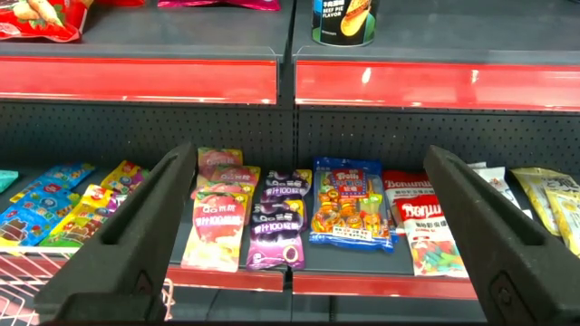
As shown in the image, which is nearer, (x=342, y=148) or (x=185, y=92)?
(x=185, y=92)

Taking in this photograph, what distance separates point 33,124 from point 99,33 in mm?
548

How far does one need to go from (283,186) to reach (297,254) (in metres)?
0.170

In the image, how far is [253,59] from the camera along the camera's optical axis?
26.4cm

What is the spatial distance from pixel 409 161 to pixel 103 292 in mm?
745

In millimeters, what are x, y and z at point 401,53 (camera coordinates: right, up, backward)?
(98, 105, -263)

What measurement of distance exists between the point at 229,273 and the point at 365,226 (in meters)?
0.277

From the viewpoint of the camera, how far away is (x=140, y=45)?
28.8 cm

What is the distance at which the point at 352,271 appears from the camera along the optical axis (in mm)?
547

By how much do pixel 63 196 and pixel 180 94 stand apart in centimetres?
62.3

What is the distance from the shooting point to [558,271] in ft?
0.229

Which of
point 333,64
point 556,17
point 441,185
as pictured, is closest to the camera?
point 441,185

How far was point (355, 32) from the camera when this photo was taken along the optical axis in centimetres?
27.7

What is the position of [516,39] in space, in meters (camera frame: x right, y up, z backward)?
(0.230, 0.135, -0.298)

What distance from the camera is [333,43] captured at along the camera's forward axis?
0.285m

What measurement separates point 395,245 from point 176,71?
1.661 feet

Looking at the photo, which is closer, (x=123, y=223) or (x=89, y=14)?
(x=123, y=223)

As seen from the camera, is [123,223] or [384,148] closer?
[123,223]

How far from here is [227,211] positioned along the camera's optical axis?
0.603 meters

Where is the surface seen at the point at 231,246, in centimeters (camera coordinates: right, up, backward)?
(-11.8, -15.0, -56.8)

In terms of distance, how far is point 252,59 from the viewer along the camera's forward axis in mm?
264

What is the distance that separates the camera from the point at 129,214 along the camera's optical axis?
0.277 ft

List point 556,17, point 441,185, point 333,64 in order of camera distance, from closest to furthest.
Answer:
point 441,185 < point 333,64 < point 556,17
